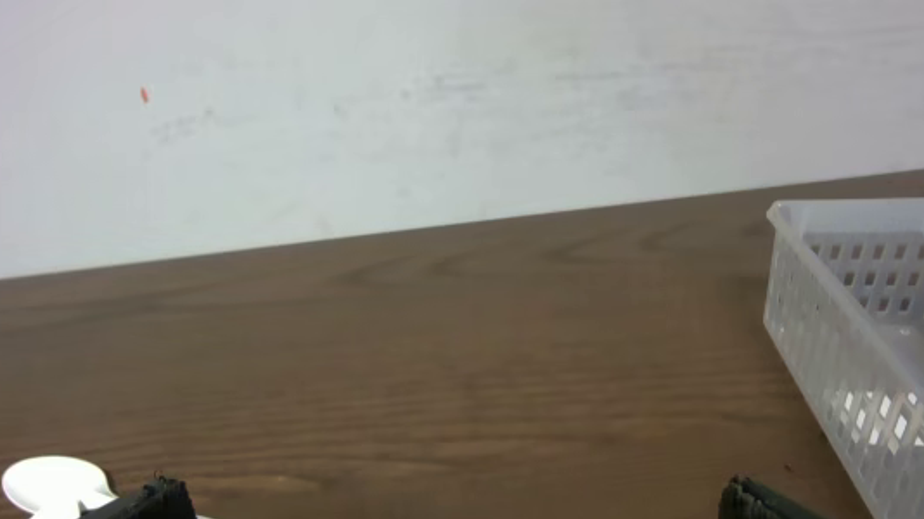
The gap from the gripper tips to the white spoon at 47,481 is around 32 centimetres.
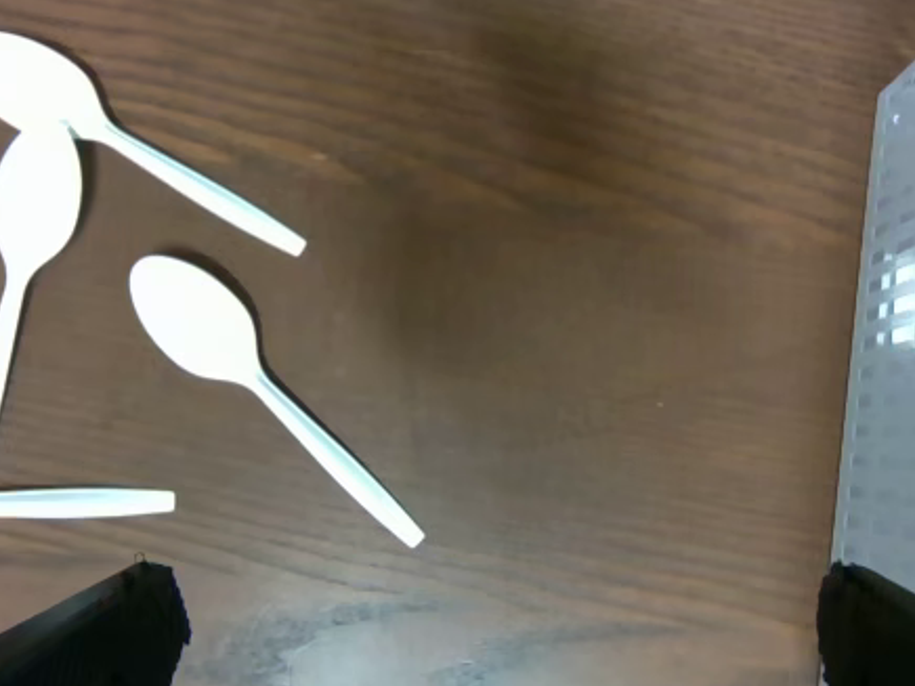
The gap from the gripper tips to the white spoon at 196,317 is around 25 centimetres.
